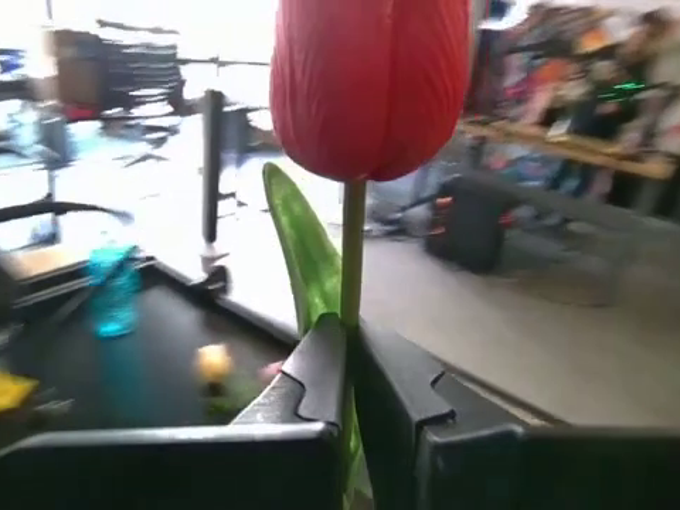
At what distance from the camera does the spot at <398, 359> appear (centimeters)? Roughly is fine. 8 centimeters.
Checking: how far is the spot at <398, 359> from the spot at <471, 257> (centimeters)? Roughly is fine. 306 centimeters.
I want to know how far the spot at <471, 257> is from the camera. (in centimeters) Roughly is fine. 303 centimeters.
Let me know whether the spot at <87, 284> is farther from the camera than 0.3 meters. Yes.
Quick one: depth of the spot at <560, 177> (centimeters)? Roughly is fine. 307 centimeters.
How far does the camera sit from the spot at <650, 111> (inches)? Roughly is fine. 116 inches.
